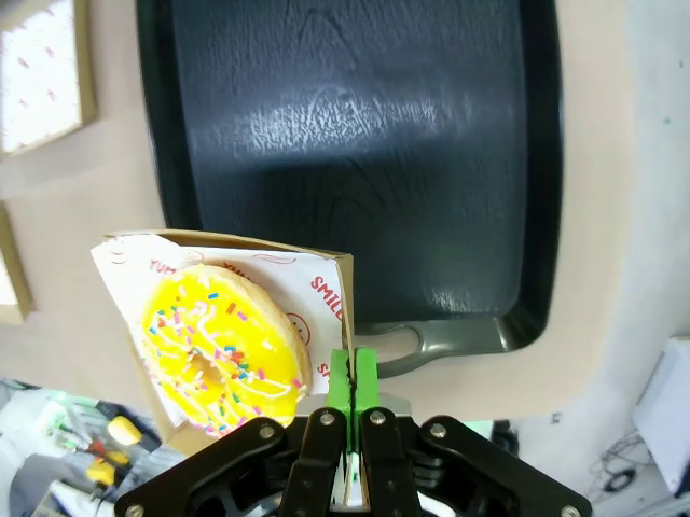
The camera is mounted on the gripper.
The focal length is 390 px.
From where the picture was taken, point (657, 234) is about 107.7 centimetres away.
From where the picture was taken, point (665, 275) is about 113.3 centimetres away.
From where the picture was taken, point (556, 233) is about 24.9 centimetres away.
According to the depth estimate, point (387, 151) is 26.5 centimetres from the camera.
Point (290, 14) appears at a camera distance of 23.0 centimetres.
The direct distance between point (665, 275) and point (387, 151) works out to 147.4 centimetres.
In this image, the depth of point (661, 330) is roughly 122.9 centimetres.
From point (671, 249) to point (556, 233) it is 135.1 centimetres.
